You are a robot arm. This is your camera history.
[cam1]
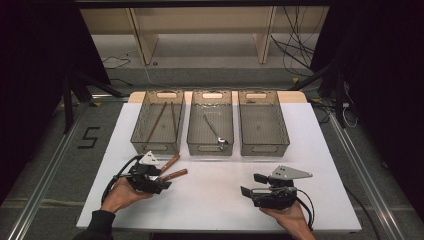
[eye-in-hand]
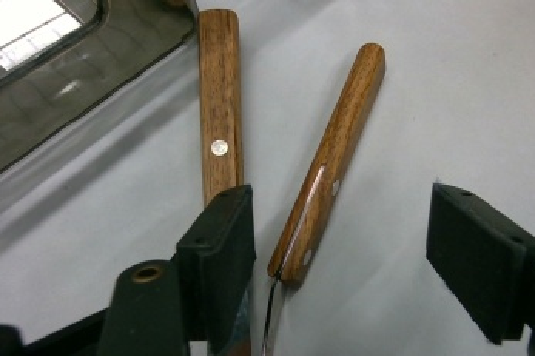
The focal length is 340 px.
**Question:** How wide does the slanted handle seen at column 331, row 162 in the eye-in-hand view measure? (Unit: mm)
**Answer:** 13

